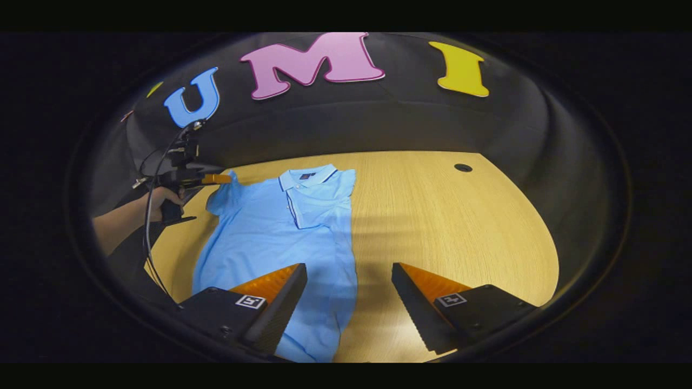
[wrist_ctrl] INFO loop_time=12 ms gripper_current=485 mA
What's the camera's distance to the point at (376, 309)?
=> About 17.8 cm
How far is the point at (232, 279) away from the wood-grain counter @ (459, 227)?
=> About 46.3 cm
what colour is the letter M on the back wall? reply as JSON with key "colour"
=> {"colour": "pink"}
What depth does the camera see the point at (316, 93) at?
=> About 34.0 cm
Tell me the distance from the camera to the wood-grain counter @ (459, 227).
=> About 25.3 cm
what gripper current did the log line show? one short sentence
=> The log shows a gripper current of 485 mA.
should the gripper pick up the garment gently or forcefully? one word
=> Gently
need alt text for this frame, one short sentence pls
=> A gripper's view of a polo shirt laid on a wooden table, with a hand holding another device at the left.
